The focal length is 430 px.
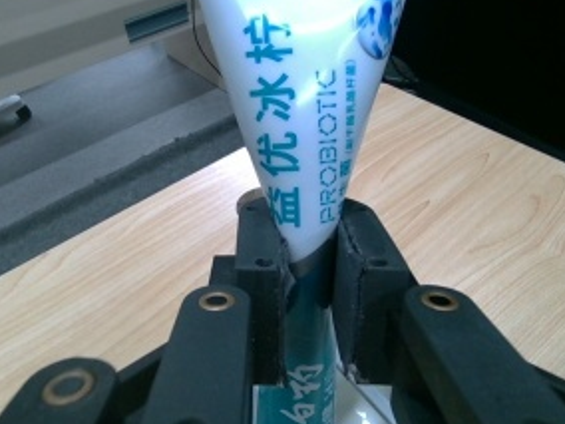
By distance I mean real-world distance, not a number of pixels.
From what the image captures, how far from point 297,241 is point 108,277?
0.298m

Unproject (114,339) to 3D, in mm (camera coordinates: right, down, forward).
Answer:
(-122, 92, 306)

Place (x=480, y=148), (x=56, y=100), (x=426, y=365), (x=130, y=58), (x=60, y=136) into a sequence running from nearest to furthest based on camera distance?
(x=426, y=365)
(x=480, y=148)
(x=60, y=136)
(x=56, y=100)
(x=130, y=58)

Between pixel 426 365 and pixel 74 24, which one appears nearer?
pixel 426 365

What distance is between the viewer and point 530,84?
1.163m

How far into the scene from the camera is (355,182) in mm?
412

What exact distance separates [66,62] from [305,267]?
135.9 centimetres

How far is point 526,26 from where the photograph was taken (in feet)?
3.601

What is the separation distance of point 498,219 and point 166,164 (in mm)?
1225

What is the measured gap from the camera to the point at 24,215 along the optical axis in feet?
4.203

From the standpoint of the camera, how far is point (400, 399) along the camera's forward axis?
7.6 cm

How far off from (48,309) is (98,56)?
1.145 meters

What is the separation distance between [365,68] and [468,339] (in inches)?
1.82

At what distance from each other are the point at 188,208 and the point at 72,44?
3.482ft

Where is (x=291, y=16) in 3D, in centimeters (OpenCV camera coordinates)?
(0.1, -3.1, 6.9)

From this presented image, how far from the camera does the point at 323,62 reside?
73mm

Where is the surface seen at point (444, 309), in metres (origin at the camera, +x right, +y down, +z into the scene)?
(0.026, 0.016, 0.070)

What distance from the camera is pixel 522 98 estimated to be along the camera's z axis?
47.25 inches

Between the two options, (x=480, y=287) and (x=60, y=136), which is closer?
(x=480, y=287)

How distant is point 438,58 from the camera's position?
1360 mm

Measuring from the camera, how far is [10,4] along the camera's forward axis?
1044 millimetres

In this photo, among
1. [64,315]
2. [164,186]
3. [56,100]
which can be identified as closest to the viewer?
[64,315]

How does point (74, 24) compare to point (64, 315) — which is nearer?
point (64, 315)
